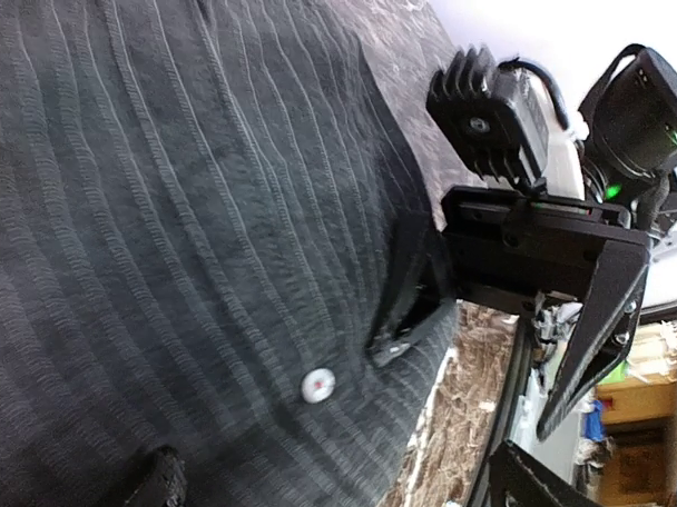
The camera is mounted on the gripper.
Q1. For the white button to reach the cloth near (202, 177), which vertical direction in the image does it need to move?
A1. Up.

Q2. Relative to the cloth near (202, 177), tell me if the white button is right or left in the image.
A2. Right.

